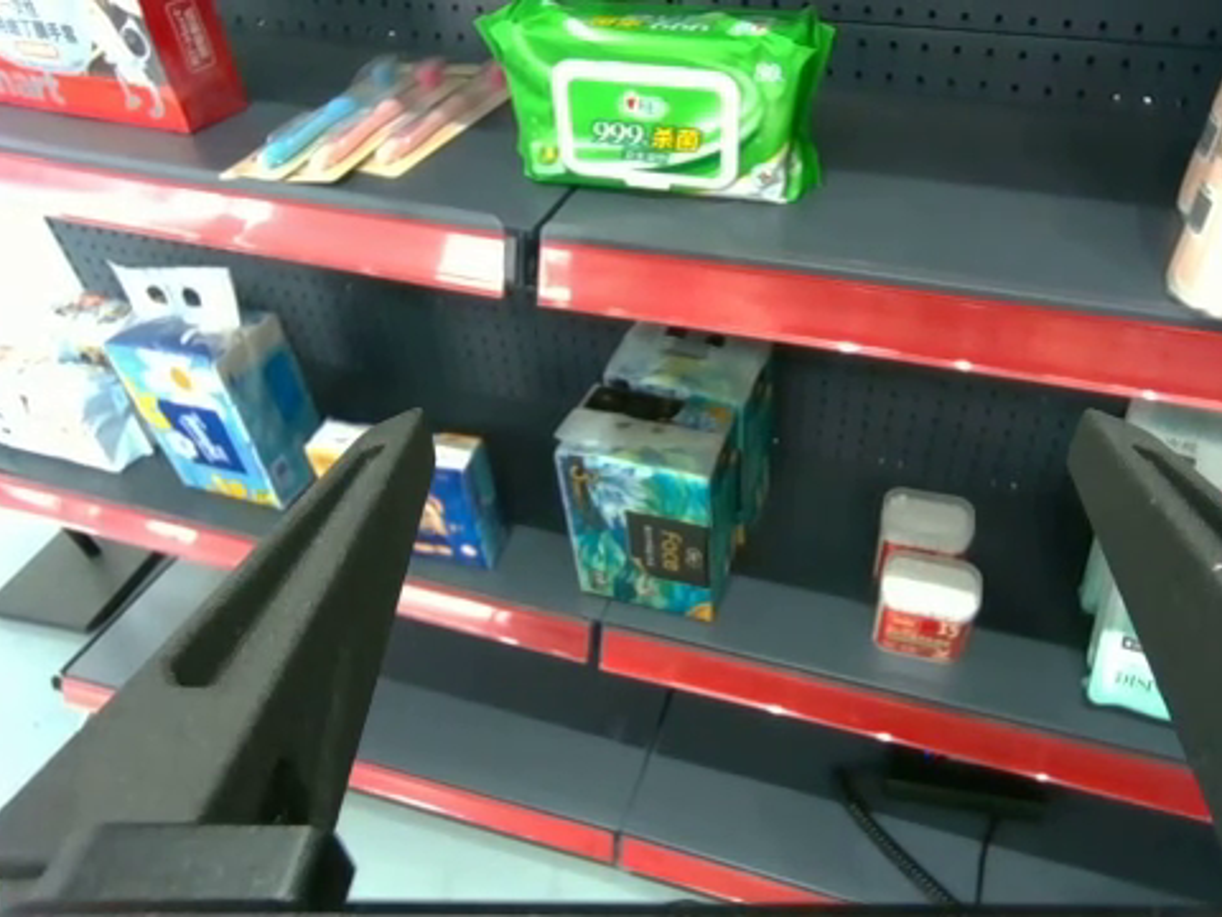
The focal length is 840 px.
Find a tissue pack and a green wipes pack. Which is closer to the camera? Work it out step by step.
Tissue pack: at (212, 380), depth ≈ 74.9 cm
Green wipes pack: at (658, 90), depth ≈ 49.3 cm
Comparison: 49.3 < 74.9
Closer: green wipes pack
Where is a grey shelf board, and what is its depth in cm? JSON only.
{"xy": [467, 189], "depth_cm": 55.0}
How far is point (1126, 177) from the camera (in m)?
0.567
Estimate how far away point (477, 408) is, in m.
0.975
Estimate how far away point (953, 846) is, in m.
0.975
